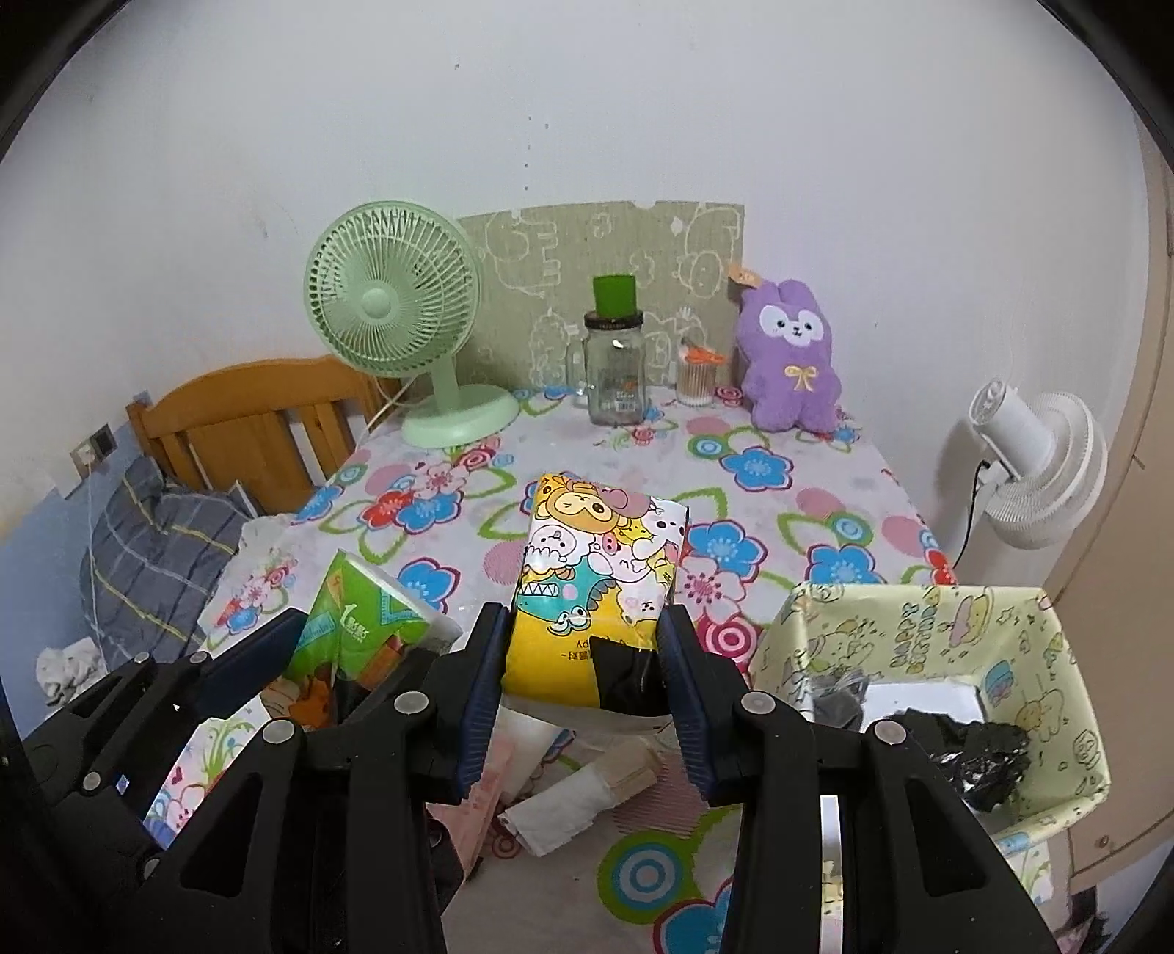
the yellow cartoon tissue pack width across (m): 0.04
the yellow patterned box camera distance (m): 0.20
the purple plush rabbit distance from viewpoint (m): 0.50
